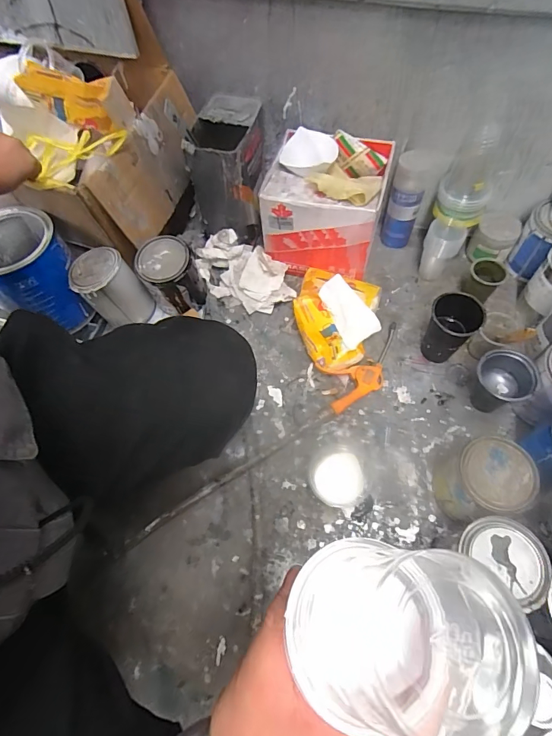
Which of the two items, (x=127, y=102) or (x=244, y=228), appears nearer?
(x=127, y=102)

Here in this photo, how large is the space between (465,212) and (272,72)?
1.492 ft

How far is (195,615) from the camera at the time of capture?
0.613 m

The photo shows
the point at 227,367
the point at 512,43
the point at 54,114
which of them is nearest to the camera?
the point at 227,367

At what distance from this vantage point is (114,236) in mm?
753

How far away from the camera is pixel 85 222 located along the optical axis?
74.2 centimetres

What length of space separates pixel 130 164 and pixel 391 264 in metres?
0.562

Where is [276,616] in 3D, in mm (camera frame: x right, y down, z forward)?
(0, 137, 221)

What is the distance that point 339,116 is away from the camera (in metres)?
0.792

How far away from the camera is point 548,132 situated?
2.265ft

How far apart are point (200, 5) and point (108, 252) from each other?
0.453 m

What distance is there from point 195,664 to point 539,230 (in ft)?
3.146

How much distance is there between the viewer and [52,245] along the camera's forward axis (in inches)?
28.94

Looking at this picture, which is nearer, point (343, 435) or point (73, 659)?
point (73, 659)

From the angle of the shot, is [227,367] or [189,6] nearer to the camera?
[227,367]

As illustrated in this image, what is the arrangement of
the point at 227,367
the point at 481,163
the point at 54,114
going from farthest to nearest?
the point at 481,163 → the point at 54,114 → the point at 227,367

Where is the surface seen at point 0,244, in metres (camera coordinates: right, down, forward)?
(-0.552, -0.247, 0.805)

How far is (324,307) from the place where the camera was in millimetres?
780

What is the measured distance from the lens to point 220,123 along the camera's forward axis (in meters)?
0.768

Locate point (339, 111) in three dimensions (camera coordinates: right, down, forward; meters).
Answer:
(0.124, -0.502, 0.786)

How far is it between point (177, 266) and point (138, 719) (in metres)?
0.649

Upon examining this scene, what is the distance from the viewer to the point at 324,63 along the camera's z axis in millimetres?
713
